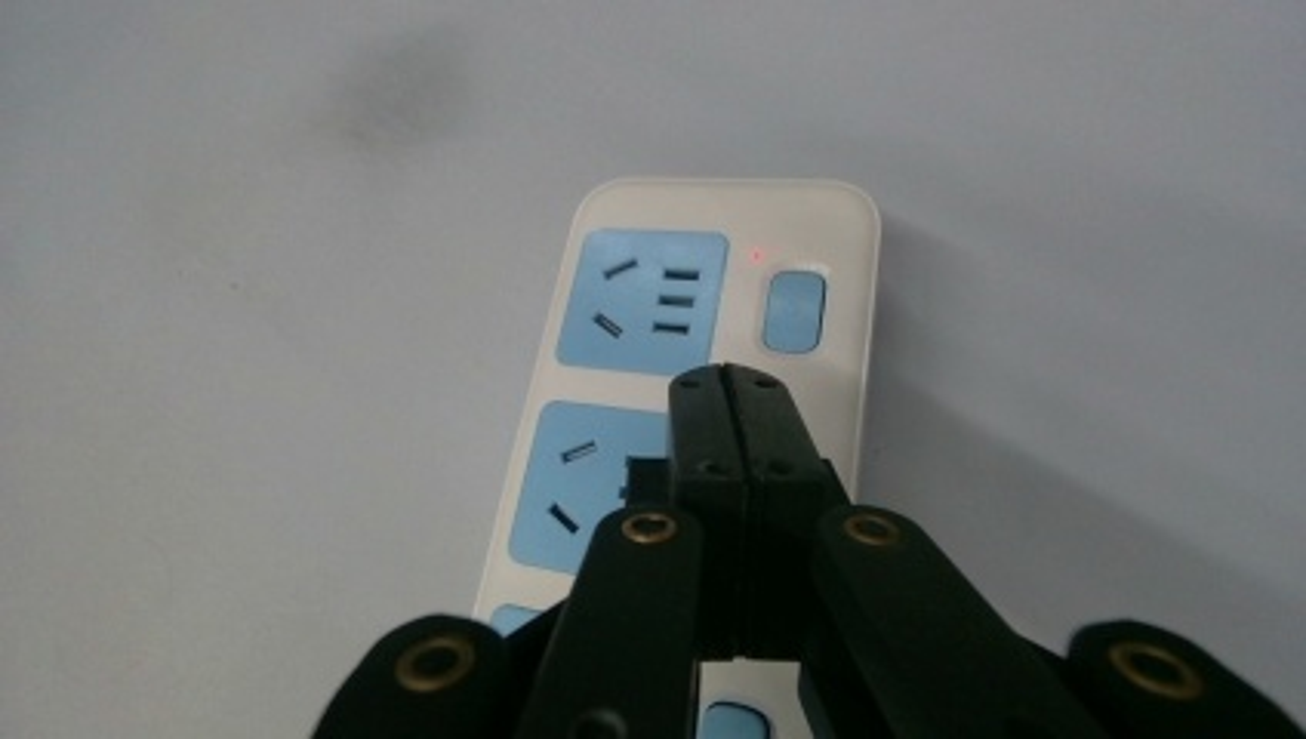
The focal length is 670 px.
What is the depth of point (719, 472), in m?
0.078
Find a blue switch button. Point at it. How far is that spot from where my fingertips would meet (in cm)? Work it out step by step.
Where the fingertips would meet: pixel (704, 408), depth ≈ 11.2 cm
Blue switch button: pixel (796, 300), depth ≈ 13.7 cm
Forward = object depth - fingertip depth = 13.7 - 11.2 = 2.5 cm
Right of the fingertips ≈ 2.1 cm
Down from the fingertips ≈ -2.1 cm
Distance = sqrt(forward^2 + right^2 + down^2) = sqrt(2.5^2 + 2.1^2 + (-2.1)^2) = 3.9 cm
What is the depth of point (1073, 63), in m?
0.171
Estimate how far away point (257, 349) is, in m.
0.207
